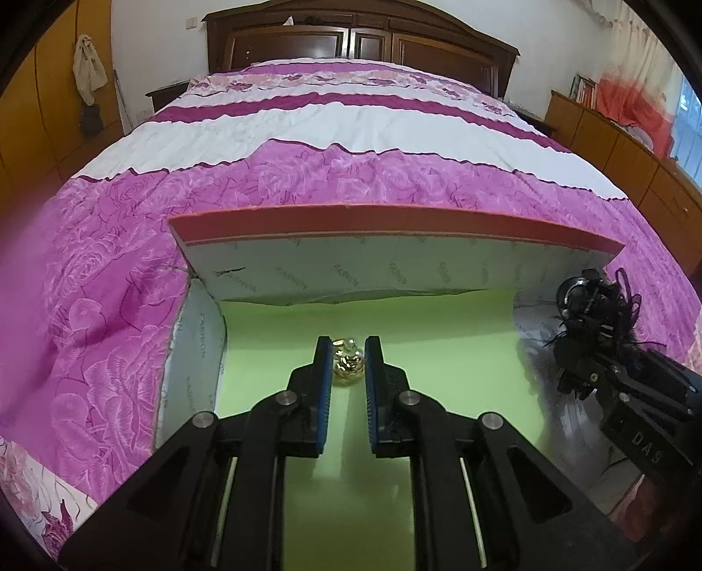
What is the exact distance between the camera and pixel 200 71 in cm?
119.0

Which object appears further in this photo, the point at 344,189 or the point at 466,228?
the point at 344,189

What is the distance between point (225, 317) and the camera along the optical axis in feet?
0.471

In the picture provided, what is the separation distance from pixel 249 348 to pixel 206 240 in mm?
72

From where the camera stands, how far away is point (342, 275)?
131 mm

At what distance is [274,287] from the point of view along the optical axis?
133 mm

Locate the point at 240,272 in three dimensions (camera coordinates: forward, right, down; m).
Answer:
(0.120, -0.050, -0.004)

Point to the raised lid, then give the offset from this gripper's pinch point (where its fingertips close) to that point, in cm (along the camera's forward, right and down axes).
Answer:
[395, 229], offset (-2.2, 2.0, -5.6)

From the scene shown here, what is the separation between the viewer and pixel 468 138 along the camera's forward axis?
0.444 metres

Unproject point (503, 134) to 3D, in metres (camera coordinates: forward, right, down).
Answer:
(0.563, 0.424, -0.396)

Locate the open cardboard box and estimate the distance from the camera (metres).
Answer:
(439,334), 0.157 metres

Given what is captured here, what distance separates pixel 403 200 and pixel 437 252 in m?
0.139

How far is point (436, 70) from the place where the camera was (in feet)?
3.950

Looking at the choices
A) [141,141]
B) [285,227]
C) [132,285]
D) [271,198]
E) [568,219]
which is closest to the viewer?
[285,227]

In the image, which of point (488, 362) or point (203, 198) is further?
point (203, 198)

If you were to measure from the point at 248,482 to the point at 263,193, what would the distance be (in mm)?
236

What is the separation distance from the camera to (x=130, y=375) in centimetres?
11.9

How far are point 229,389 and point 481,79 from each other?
1977 mm

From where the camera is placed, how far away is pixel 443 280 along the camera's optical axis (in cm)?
14.2
